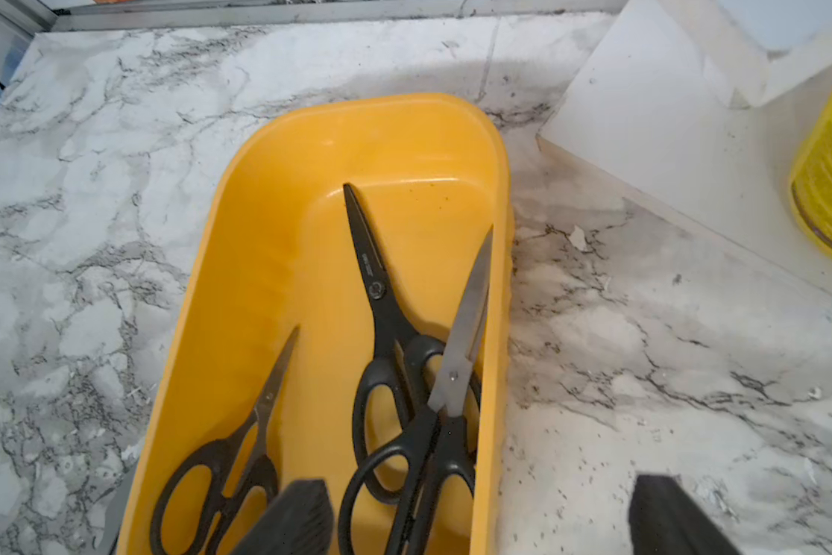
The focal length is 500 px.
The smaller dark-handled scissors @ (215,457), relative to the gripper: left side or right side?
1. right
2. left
2
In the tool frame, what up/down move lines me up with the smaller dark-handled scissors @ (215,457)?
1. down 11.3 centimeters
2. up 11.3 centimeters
1
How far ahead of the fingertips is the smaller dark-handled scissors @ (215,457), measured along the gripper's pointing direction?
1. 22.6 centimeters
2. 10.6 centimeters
2
